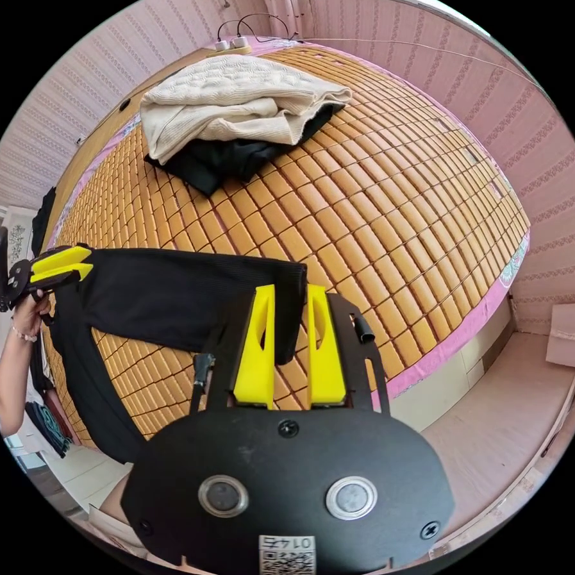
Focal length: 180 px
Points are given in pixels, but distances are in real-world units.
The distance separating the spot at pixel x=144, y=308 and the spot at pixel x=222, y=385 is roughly 20.2cm.
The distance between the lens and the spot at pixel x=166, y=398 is 17.6cm.
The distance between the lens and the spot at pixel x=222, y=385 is 6.0cm.
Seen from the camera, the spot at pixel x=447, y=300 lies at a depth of 14.2cm.
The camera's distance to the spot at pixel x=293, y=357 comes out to 16.1cm.
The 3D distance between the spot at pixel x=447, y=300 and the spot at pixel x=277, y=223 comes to 19.5cm.
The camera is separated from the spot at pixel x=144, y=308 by 18.6cm.
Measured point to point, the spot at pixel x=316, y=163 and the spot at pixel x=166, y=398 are 34.0cm apart.
